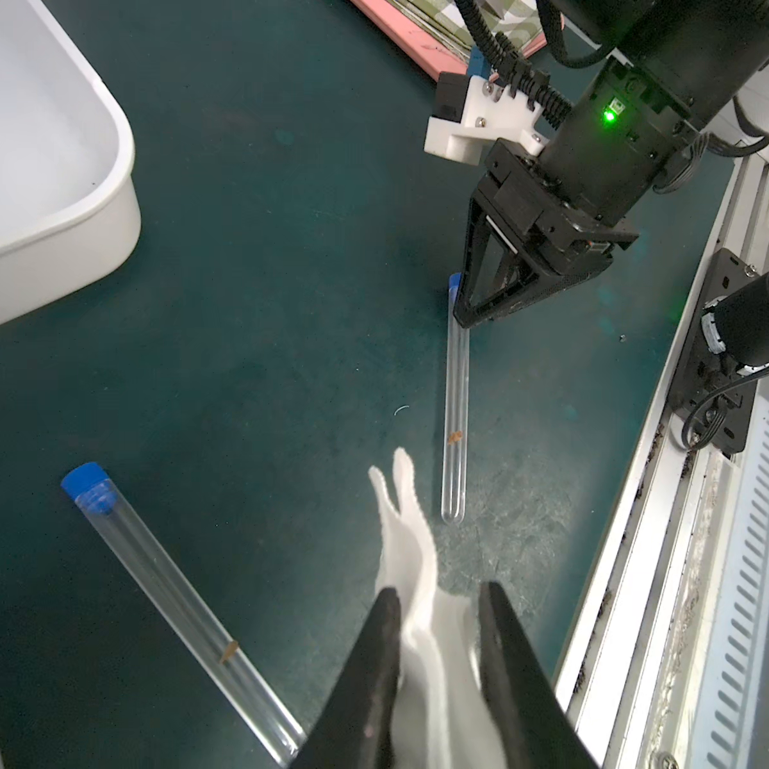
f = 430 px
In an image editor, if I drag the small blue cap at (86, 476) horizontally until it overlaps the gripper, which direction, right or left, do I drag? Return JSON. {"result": "right"}
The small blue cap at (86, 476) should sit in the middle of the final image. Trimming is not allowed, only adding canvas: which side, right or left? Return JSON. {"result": "left"}
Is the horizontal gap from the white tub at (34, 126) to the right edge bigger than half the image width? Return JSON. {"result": "yes"}
